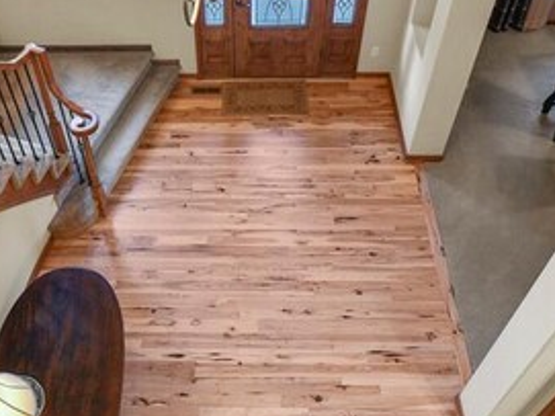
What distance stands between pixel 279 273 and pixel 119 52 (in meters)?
3.05

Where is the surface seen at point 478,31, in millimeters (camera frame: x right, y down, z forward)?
(1434, -1279, 4536)

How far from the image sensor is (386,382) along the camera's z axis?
394cm

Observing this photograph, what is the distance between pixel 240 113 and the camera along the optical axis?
5839 millimetres

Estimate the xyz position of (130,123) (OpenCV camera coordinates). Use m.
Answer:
(-1.40, -0.79, 5.46)

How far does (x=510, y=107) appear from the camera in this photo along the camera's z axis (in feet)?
19.5

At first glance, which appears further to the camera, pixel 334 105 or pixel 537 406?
pixel 334 105

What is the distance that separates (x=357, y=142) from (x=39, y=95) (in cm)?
282

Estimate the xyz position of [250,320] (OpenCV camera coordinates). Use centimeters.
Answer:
(-21, 81, 420)

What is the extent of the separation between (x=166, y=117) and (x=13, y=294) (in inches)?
95.5

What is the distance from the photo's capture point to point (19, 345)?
10.7 ft

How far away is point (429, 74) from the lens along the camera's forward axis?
4.88m

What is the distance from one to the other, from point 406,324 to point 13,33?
4774mm

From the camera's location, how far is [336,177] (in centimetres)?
525

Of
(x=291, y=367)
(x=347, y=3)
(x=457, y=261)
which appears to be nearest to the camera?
(x=291, y=367)

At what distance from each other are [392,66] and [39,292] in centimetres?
421

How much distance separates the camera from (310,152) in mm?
5457

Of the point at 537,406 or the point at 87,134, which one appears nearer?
the point at 537,406

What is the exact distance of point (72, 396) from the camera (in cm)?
308

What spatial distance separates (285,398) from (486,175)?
2.74 metres

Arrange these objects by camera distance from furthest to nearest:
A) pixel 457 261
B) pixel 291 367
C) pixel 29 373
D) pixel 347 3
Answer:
pixel 347 3 → pixel 457 261 → pixel 291 367 → pixel 29 373

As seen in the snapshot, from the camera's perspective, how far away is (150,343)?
4031 millimetres

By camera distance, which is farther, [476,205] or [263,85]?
[263,85]
